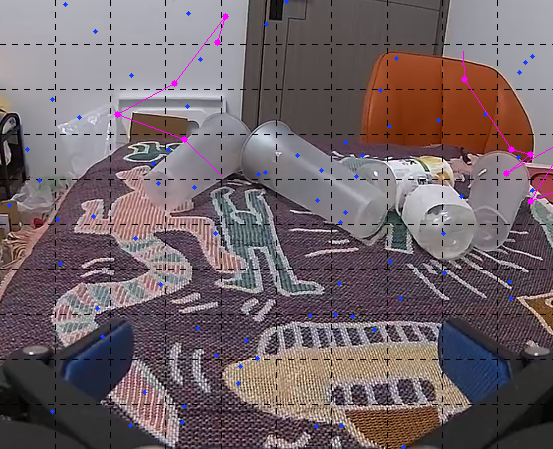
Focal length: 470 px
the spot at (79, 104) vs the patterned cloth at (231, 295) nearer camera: the patterned cloth at (231, 295)
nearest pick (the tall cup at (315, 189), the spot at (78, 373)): the spot at (78, 373)
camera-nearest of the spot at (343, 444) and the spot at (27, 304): the spot at (343, 444)
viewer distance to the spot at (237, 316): 36.0 cm
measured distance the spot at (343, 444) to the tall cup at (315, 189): 30.2 cm
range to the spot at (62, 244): 42.5 cm
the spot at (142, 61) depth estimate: 173.0 cm
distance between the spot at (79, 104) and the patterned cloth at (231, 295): 167.9 cm
